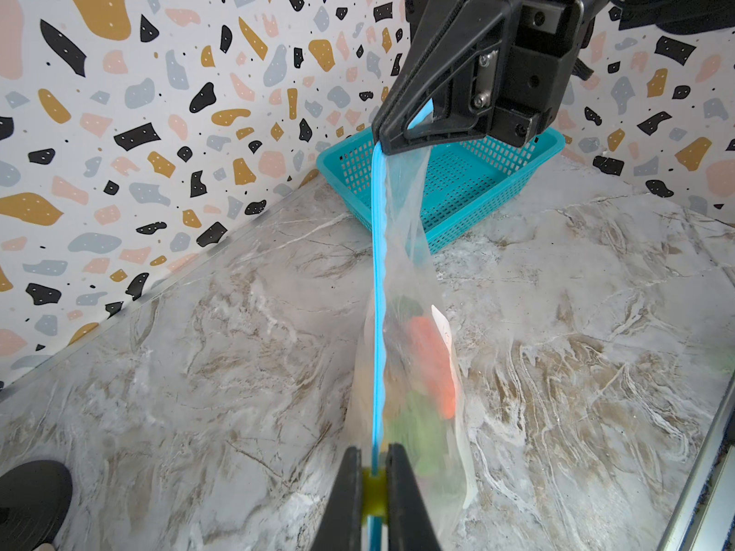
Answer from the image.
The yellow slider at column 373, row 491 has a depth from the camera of 81mm.
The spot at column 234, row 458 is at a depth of 388mm.
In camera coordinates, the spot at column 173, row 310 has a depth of 524mm.
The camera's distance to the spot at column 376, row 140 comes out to 173mm.
